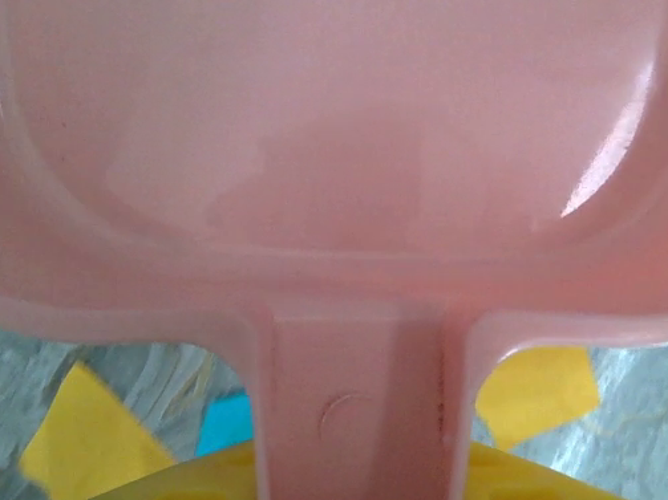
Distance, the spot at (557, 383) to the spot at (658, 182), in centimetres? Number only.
9.5

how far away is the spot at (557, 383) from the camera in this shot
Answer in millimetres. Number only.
163

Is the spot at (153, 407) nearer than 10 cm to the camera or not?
no

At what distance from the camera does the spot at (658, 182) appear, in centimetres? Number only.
8.6

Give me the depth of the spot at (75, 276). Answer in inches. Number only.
2.8

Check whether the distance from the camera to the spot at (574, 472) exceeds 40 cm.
no

